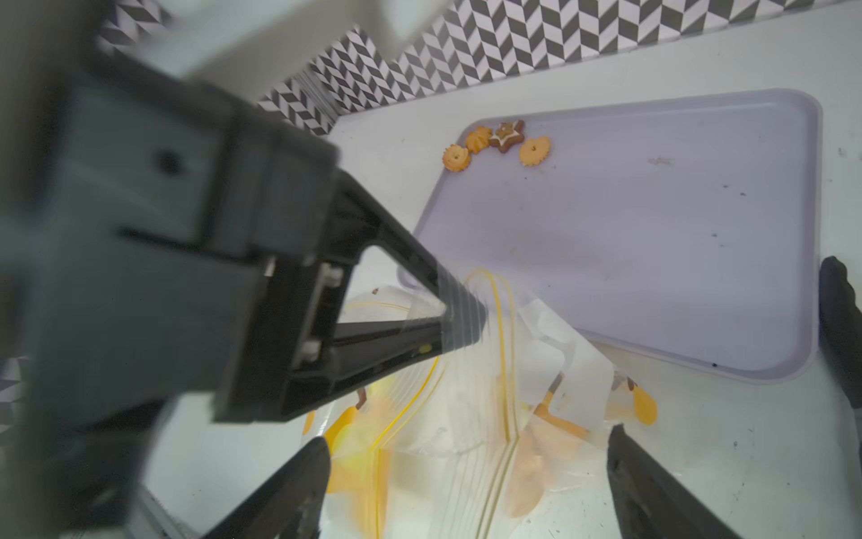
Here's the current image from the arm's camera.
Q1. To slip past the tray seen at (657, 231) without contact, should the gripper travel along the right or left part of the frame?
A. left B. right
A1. A. left

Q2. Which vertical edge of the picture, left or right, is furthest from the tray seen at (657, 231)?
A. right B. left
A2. B. left

